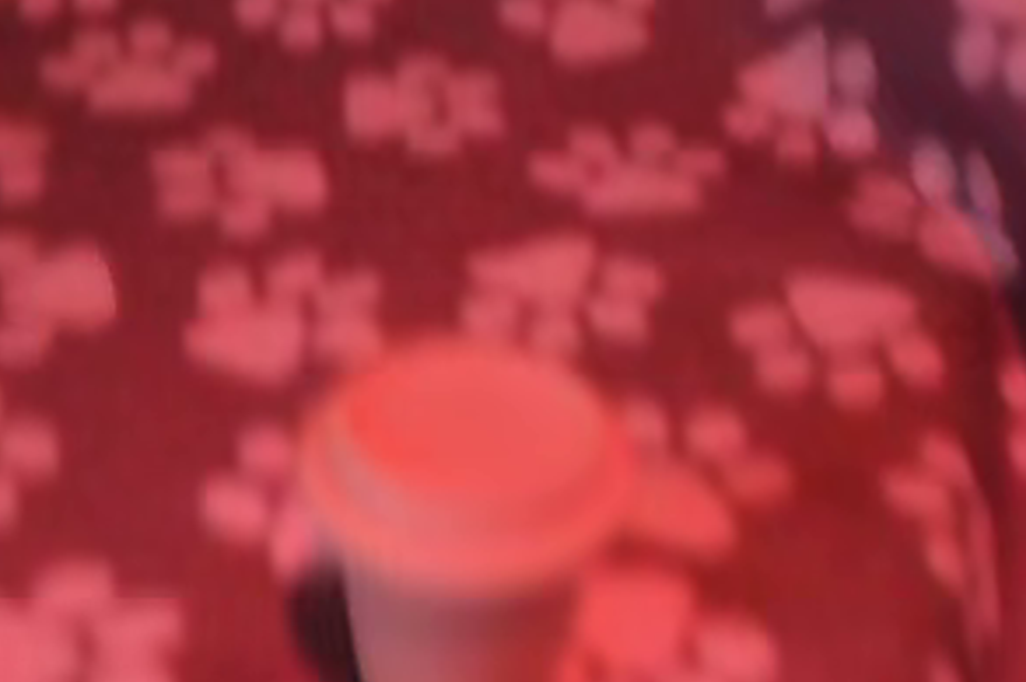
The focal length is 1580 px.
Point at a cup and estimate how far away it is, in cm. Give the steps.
Position in the image: (467, 470)
Opposite edges: (340, 572), (628, 484)
Apparent span = sqrt((628 - 340)**2 + (572 - 484)**2) = 301 px
True span ~ 3.2 cm
Distance from the camera = focal length * true span / apparent span = 1580 * 3.2 / 301 = 16.8 cm
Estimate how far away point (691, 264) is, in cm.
26.5
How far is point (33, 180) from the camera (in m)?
0.276
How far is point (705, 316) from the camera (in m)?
0.255
